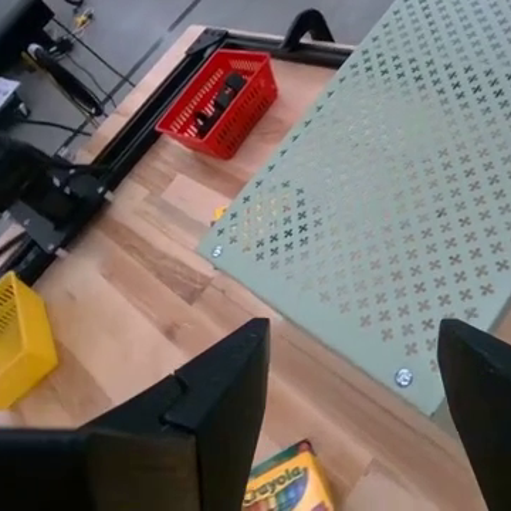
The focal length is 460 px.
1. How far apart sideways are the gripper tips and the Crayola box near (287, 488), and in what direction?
Left by 2.9 cm
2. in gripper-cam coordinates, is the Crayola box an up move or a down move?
Down
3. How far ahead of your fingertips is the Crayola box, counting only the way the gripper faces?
16.3 cm
